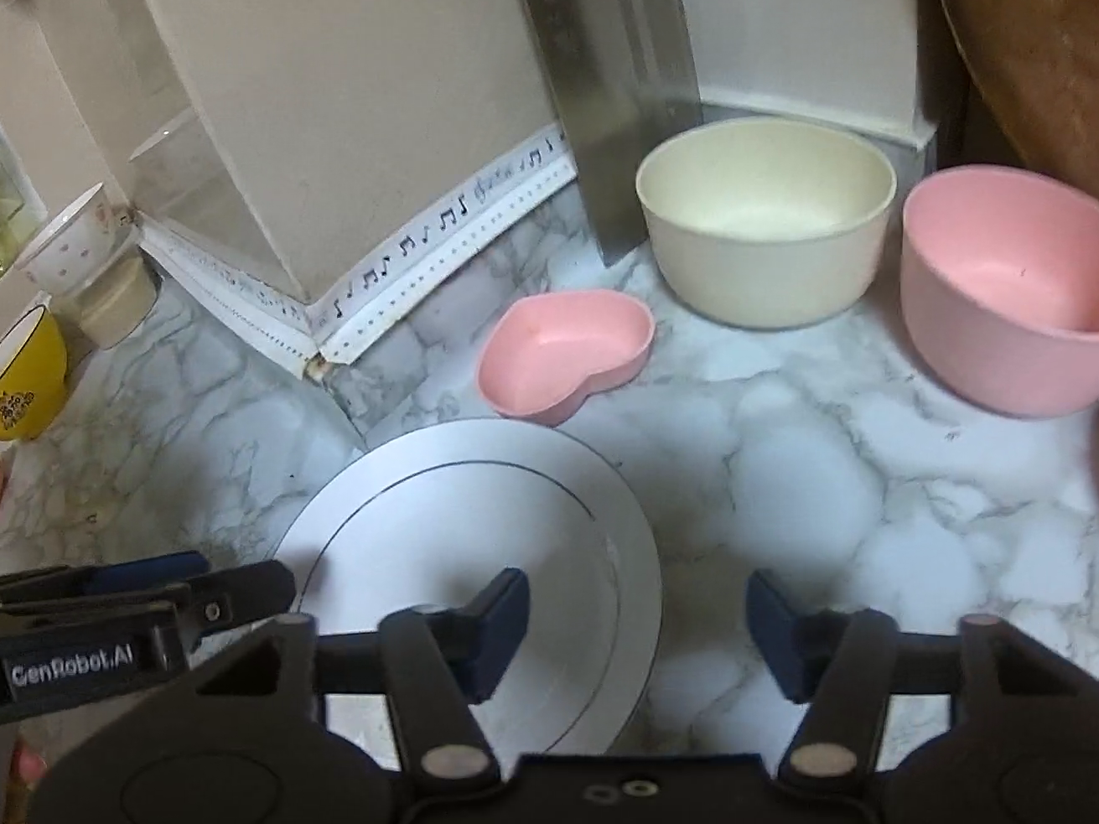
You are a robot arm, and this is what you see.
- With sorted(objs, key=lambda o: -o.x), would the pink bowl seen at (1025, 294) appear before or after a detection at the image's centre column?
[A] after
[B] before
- [B]
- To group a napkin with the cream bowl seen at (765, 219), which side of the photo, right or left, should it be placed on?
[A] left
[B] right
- [B]
